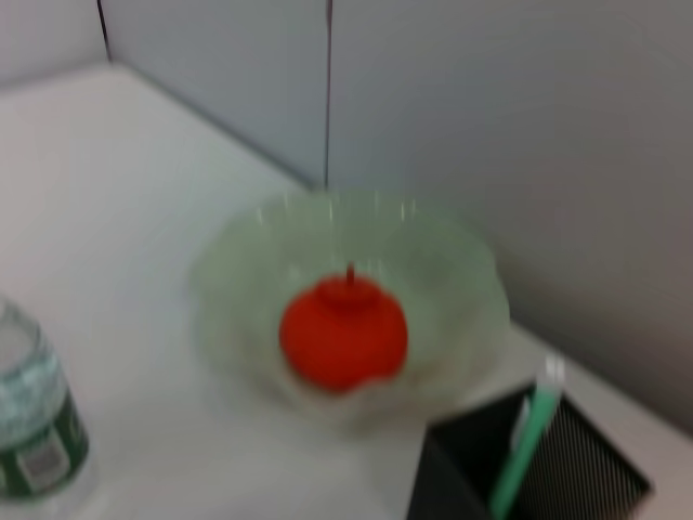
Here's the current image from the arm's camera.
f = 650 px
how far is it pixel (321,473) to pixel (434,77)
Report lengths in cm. 28.1 cm
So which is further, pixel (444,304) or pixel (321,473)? pixel (444,304)
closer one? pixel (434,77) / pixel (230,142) pixel (434,77)
